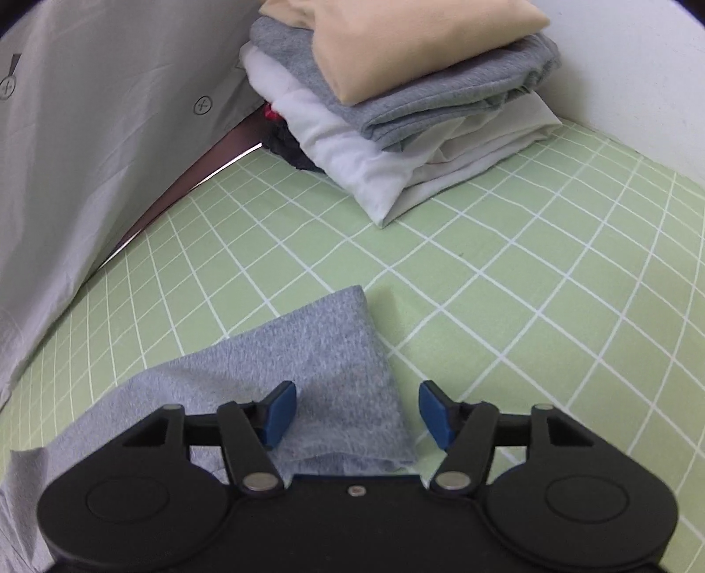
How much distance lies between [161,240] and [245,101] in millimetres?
226

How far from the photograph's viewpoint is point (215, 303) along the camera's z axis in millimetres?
246

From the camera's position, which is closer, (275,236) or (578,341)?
(578,341)

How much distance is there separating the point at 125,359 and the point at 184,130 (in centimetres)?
29.8

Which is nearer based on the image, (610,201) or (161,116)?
(610,201)

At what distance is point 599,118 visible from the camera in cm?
26.5

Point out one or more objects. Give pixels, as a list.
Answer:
- grey sleeve (317, 353)

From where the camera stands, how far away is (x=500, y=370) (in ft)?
0.539

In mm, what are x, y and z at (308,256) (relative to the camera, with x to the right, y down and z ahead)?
(-40, -38, 251)

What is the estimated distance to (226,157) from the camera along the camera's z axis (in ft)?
1.309

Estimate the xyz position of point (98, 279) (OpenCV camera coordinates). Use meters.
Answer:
(-0.353, -0.035, 0.337)

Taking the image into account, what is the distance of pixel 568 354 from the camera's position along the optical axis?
0.158m

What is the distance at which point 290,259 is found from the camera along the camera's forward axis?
0.254 metres

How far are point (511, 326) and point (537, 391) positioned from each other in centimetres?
4.3

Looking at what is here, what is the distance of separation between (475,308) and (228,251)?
21.9cm

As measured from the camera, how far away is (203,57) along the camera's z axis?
0.280 metres

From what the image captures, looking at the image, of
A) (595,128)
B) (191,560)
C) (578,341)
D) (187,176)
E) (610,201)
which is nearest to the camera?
(191,560)

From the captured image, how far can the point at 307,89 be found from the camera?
249 millimetres
